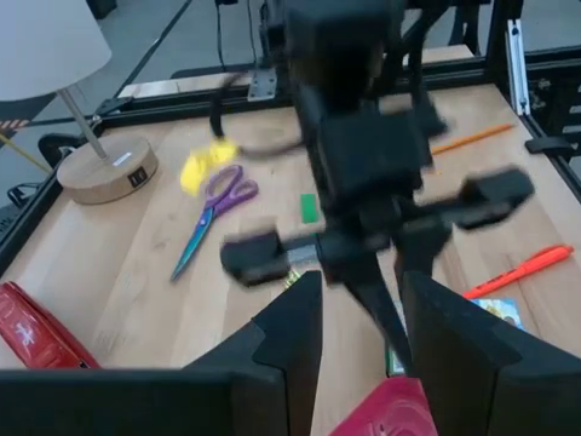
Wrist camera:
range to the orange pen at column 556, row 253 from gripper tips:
37.4 cm
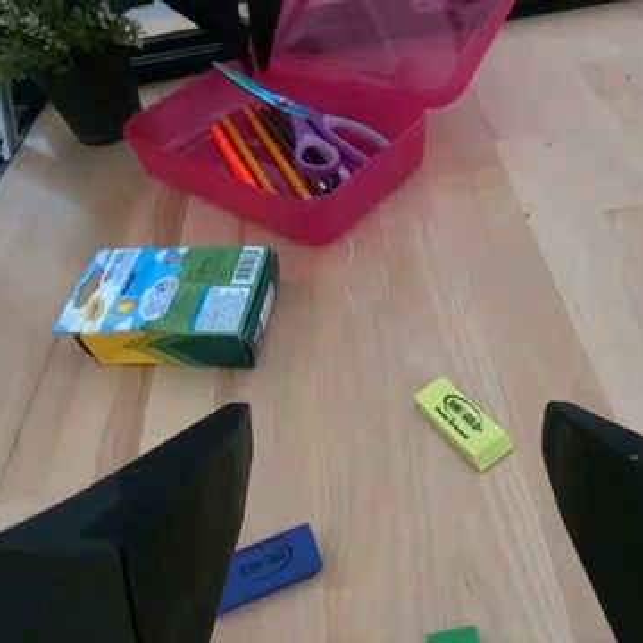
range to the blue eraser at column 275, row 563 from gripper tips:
15.9 cm
